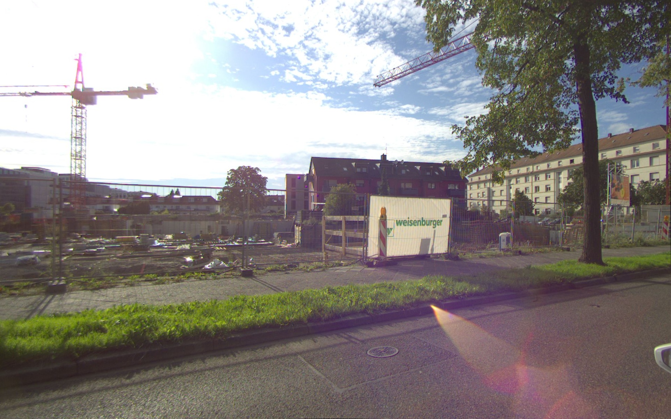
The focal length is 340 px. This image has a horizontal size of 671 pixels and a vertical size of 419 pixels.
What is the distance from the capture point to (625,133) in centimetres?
7480

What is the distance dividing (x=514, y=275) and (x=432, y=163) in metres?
75.2

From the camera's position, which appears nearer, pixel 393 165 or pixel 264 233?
pixel 264 233

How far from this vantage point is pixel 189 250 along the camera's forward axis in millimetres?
30221

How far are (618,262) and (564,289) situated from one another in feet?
13.9

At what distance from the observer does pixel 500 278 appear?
7.66 meters

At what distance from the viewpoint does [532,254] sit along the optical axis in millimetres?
12741

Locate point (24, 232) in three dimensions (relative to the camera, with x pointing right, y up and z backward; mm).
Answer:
(-56091, -3461, -61564)

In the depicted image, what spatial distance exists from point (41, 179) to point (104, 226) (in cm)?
7693

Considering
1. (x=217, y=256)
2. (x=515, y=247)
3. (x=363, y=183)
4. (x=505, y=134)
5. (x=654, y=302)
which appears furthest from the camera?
(x=363, y=183)

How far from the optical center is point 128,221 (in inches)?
2499

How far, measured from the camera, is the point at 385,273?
27.4 ft

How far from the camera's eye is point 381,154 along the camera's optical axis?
77336 millimetres

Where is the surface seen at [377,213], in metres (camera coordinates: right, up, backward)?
(1.15, -0.03, -10.06)

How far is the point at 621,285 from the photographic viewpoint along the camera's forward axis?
8.20m

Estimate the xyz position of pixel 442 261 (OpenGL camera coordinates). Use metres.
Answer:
(3.18, -1.43, -10.46)

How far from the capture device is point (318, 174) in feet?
225

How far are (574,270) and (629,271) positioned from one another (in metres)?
2.17

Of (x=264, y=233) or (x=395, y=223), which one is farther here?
(x=264, y=233)

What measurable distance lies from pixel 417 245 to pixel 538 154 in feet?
16.1

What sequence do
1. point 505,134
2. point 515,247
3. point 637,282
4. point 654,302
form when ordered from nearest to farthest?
point 654,302 → point 637,282 → point 505,134 → point 515,247

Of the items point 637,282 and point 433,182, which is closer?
point 637,282

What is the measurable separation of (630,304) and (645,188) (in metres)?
64.5
